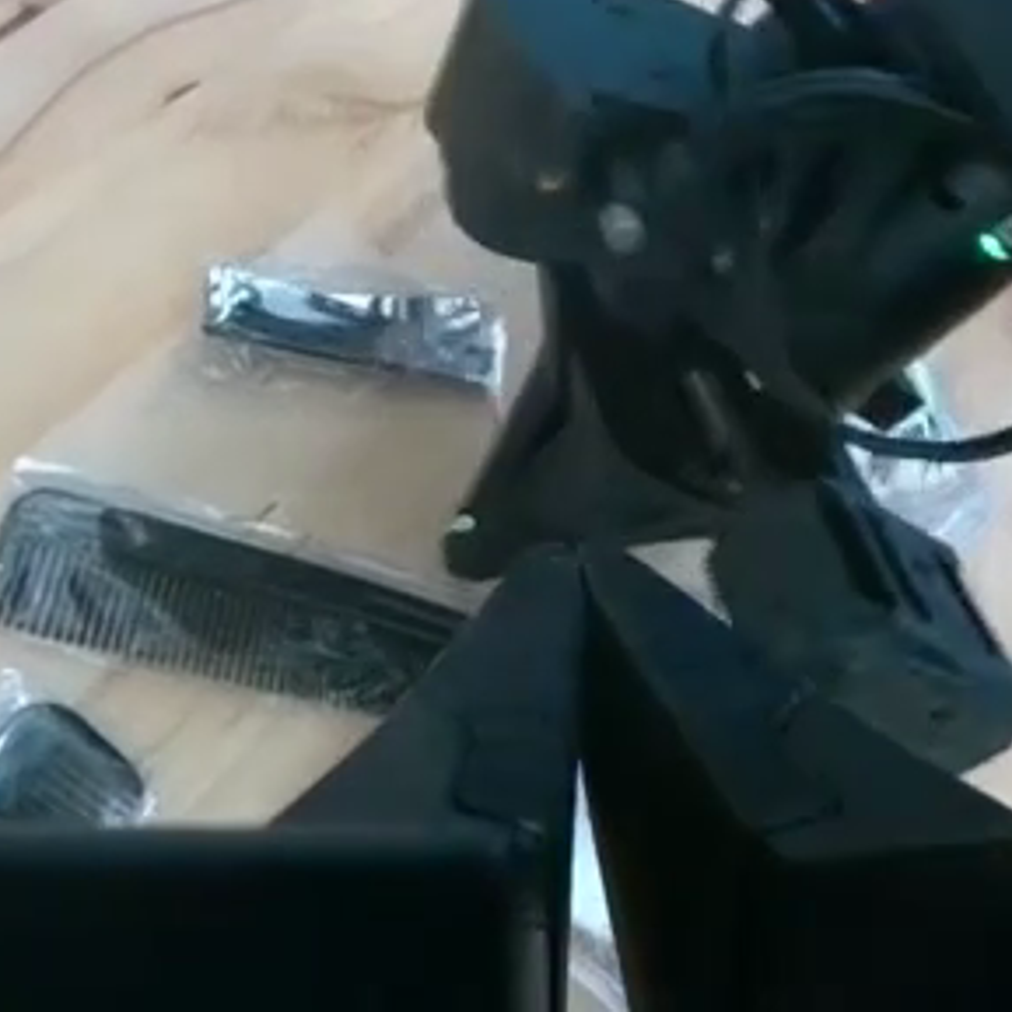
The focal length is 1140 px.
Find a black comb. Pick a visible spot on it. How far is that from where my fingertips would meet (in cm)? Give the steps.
Where the fingertips would meet: pixel (592, 591), depth ≈ 11.0 cm
Black comb: pixel (117, 579), depth ≈ 23.3 cm
Forward = object depth - fingertip depth = 23.3 - 11.0 = 12.3 cm
Right of the fingertips ≈ -8.6 cm
Down from the fingertips ≈ 1.9 cm
Total distance = sqrt(forward^2 + right^2 + down^2) = sqrt(12.3^2 + (-8.6)^2 + 1.9^2) = 15.1 cm
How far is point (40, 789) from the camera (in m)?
0.211
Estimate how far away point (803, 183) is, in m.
0.178
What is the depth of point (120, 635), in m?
0.229
